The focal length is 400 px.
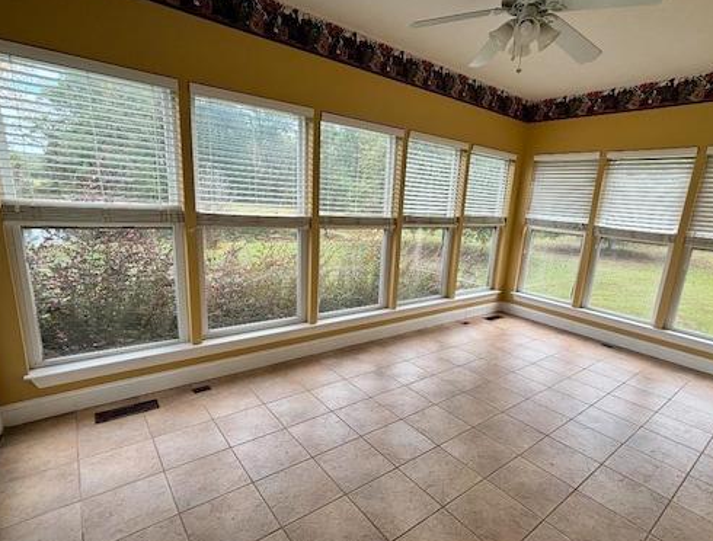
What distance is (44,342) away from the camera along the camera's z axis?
256 cm

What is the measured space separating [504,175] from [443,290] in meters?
1.60

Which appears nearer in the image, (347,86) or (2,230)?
(2,230)

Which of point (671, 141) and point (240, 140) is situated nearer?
point (240, 140)

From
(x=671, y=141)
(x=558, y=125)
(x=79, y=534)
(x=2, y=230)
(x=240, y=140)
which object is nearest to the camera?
(x=79, y=534)

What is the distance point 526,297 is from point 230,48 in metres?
4.07

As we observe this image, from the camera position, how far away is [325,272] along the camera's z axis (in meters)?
3.57

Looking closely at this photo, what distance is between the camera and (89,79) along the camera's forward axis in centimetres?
239

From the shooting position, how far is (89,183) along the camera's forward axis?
96.7 inches

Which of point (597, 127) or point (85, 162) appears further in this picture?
point (597, 127)

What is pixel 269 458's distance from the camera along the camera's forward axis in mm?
2180

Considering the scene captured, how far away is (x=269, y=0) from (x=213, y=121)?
0.90m

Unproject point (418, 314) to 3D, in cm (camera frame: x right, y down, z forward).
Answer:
(69, 49, 429)

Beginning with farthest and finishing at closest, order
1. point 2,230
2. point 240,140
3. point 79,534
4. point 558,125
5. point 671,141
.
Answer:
1. point 558,125
2. point 671,141
3. point 240,140
4. point 2,230
5. point 79,534

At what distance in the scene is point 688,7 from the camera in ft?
7.59

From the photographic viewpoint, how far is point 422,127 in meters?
3.79

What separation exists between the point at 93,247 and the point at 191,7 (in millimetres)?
1590

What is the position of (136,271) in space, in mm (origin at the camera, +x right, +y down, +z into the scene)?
(-1437, 12, 2728)

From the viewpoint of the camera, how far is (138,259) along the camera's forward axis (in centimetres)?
272

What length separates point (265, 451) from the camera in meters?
2.24

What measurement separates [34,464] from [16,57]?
2097mm

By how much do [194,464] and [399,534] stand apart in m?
1.14

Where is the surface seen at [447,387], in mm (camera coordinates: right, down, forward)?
(713, 911, 3003)
